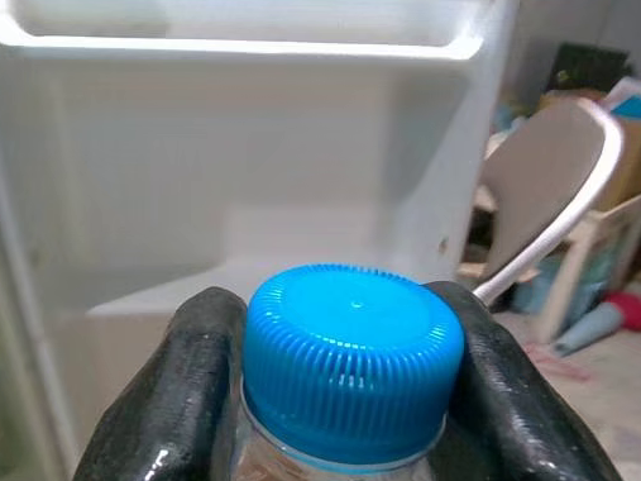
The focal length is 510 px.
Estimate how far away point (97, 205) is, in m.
0.449
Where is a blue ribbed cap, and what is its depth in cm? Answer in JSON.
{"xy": [353, 352], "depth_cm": 6.3}
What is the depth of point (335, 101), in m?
0.438
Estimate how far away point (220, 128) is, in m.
0.435
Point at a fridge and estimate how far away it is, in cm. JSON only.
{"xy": [108, 148], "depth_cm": 42.3}
